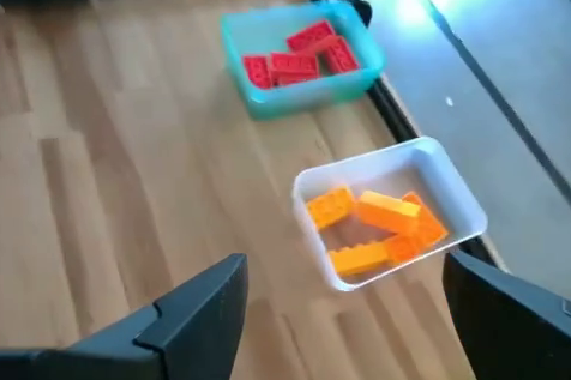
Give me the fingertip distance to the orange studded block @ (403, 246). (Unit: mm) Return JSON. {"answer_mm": 335}
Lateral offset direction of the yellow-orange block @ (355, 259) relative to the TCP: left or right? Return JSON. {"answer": "right"}
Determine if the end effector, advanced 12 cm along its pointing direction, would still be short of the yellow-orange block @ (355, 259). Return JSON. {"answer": true}
